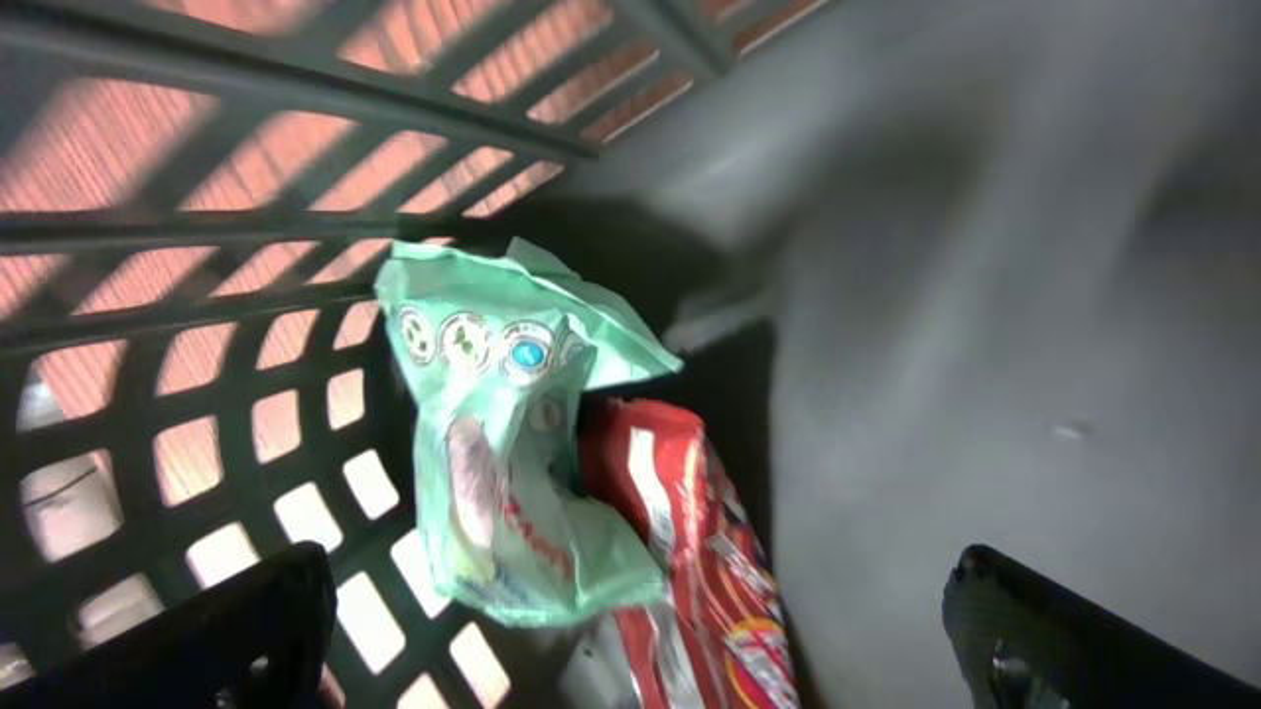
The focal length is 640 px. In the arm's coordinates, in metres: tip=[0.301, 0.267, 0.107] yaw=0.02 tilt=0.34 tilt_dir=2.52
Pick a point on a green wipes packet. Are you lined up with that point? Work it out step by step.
Green wipes packet: pixel (515, 335)
Where the gripper would land: (701, 437)
Gap right in the picture ~ -0.037 m
Gap up in the picture ~ 0.026 m
Picture right, in the arm's axes = (cos(yaw), sin(yaw)) = (cos(0.02), sin(0.02)) = (1.000, 0.020)
Picture up, in the arm's axes = (-sin(yaw), cos(yaw)) = (-0.020, 1.000)
Move = gap right * picture right + gap up * picture up = -0.037 * (1.000, 0.020) + 0.026 * (-0.020, 1.000) = (-0.038, 0.025) m
Goal = tip + move = (0.301, 0.267) + (-0.038, 0.025) = (0.263, 0.292) m
Distance to move = sqrt((-0.038)**2 + 0.025**2) = 0.045 m
Lined up (within 0.02 m)? 0.045 >= 0.02, so no
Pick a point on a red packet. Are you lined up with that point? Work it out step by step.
Red packet: pixel (702, 639)
Where the gripper would land: (701, 437)
Gap right in the picture ~ 0.001 m
Gap up in the picture ~ -0.066 m
Picture right, in the arm's axes = (cos(yaw), sin(yaw)) = (cos(0.02), sin(0.02)) = (1.000, 0.020)
Picture up, in the arm's axes = (-sin(yaw), cos(yaw)) = (-0.020, 1.000)
Move = gap right * picture right + gap up * picture up = 0.001 * (1.000, 0.020) + (-0.066) * (-0.020, 1.000) = (0.002, -0.066) m
Goal = tip + move = (0.301, 0.267) + (0.002, -0.066) = (0.303, 0.201) m
Distance to move = sqrt(0.002**2 + (-0.066)**2) = 0.066 m
Lined up (within 0.02 m)? 0.066 >= 0.02, so no
